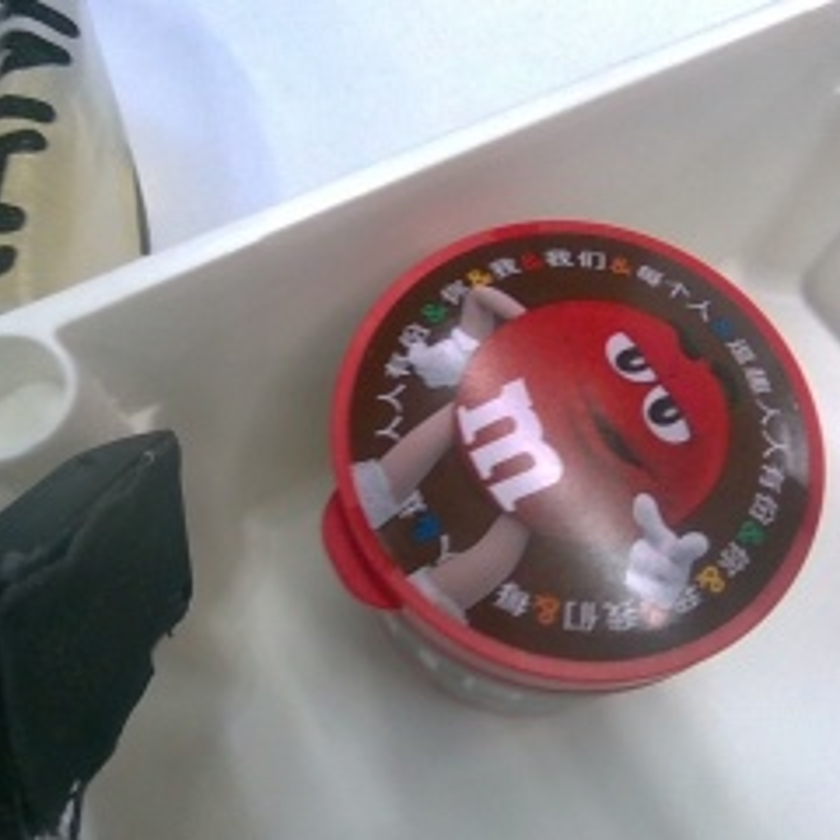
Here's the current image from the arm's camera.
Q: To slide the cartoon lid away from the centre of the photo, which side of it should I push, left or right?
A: Left
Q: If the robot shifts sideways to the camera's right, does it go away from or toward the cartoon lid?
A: Toward
